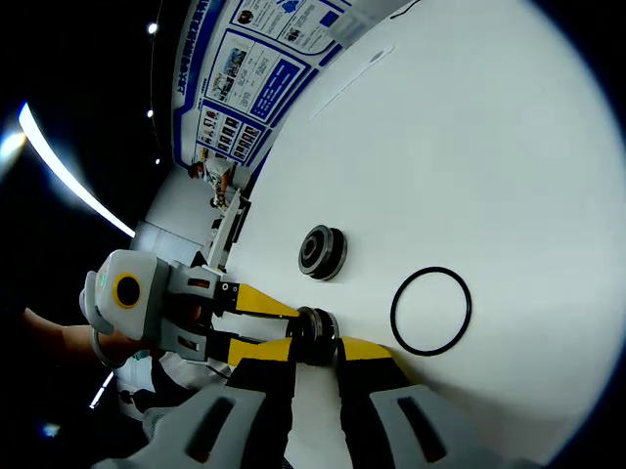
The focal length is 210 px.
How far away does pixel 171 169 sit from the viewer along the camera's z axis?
143.79 inches

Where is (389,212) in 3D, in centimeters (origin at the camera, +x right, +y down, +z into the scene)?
(4.8, -1.9, 13.1)

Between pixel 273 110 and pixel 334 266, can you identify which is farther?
pixel 273 110

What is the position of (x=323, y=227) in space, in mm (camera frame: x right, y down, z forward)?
(5, -11, 159)

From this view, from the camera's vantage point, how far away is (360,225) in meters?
0.15

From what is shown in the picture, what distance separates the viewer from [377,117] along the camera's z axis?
0.19 m

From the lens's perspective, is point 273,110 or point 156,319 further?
point 273,110

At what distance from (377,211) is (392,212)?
0.051 ft

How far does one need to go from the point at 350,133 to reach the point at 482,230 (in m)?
0.21

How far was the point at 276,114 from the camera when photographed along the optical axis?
2.30m

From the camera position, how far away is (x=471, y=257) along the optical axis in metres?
0.07

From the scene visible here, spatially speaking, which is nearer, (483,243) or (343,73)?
(483,243)

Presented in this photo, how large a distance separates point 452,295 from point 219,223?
323.8 cm

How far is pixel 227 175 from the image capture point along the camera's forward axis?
2.13 metres

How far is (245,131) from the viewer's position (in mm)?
2642

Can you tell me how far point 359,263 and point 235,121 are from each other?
10.296 ft

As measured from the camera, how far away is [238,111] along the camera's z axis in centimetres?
227.8

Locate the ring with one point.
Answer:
[430,311]
